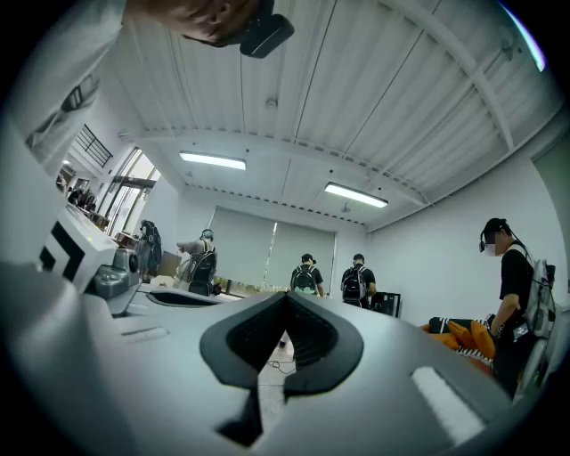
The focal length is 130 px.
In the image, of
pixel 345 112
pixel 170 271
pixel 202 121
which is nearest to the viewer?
pixel 345 112

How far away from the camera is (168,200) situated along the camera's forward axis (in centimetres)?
270.4

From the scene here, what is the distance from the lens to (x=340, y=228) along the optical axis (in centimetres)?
365.3

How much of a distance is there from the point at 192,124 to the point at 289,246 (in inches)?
127.05

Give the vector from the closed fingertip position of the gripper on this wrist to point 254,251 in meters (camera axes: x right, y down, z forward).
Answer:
(-0.819, 0.547, 3.155)

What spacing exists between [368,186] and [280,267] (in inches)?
101.90

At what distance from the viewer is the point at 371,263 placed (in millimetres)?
3293

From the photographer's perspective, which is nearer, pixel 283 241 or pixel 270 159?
pixel 270 159

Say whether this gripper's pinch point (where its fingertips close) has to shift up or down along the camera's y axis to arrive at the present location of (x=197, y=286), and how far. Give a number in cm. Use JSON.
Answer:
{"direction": "down", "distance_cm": 63.0}

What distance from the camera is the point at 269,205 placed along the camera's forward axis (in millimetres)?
3457

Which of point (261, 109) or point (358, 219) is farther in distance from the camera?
point (358, 219)

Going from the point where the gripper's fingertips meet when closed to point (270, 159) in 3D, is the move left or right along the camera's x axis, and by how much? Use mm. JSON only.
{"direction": "left", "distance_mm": 270}

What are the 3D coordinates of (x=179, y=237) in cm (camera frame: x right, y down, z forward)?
(-273.7, 24.9, 287.3)

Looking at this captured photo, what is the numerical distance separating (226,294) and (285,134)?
134.53 inches

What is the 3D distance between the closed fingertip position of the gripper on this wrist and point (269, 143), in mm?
2042

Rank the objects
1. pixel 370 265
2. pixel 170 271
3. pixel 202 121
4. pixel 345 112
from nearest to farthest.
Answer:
pixel 345 112 < pixel 202 121 < pixel 170 271 < pixel 370 265

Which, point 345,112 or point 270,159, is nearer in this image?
point 345,112

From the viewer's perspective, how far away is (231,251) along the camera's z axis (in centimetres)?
316.6

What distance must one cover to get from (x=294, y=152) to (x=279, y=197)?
4.611 feet

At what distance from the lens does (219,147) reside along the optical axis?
6.349 ft

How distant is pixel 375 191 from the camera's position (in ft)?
6.865

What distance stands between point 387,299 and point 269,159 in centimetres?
350.6

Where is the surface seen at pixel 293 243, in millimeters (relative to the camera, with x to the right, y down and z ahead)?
(155, 420, 3483)

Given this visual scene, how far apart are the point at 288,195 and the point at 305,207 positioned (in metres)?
0.547

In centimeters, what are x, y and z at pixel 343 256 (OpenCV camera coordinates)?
(151.5, 77.6, 345.9)

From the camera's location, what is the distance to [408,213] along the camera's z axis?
2.169 m

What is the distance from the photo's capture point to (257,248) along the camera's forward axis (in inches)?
130.08
